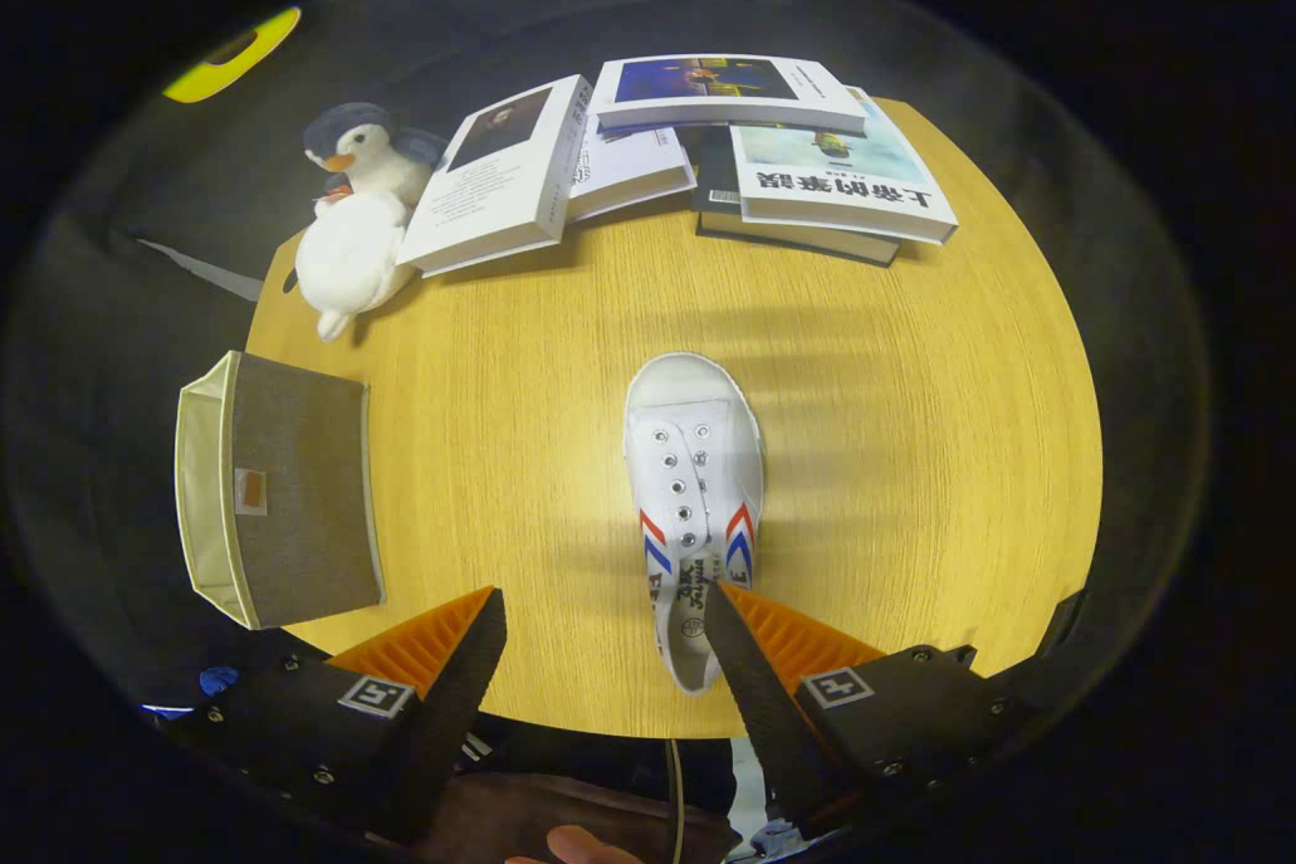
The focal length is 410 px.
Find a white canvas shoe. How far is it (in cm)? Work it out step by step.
Location: (694, 444)
Edges: (642, 531), (761, 510)
Span in the image = sqrt((761 - 642)**2 + (531 - 510)**2) = 121 px
Physical span ~ 7.1 cm
Depth = focal length * physical span / span in the image = 410 * 7.1 / 121 = 24.1 cm
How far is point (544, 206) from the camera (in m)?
0.257
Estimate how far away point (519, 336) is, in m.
0.343
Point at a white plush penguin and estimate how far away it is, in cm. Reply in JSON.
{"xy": [381, 155], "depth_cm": 28.8}
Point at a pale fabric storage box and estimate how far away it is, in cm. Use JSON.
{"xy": [274, 498], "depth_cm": 25.7}
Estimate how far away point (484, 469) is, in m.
0.337
